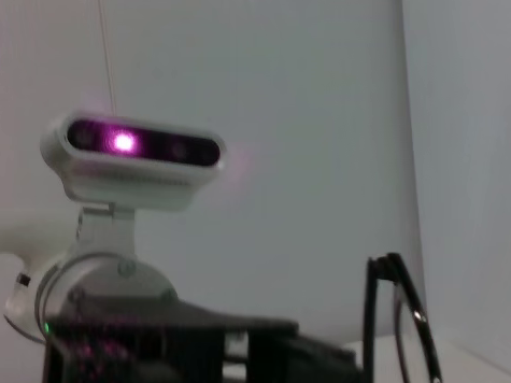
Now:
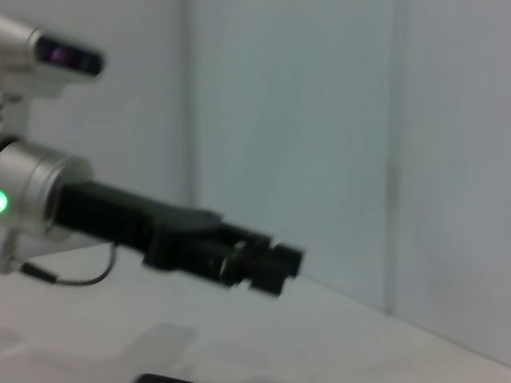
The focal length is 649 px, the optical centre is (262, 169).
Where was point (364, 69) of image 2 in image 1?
out of view
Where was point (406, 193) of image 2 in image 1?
out of view
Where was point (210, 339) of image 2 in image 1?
out of view
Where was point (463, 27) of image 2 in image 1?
out of view
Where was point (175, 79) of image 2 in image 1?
[393, 172]
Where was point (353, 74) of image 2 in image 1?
out of view
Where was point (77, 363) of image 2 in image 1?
out of view
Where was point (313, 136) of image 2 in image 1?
out of view
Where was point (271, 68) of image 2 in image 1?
[507, 162]
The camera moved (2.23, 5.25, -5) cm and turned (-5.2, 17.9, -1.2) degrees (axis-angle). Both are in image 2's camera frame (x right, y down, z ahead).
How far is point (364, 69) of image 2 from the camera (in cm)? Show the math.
In image 1: out of view, so can't triangulate
Depth by eye ≈ 64.7 cm
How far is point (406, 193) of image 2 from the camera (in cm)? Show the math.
In image 1: out of view, so can't triangulate
Depth by eye ≈ 62.2 cm
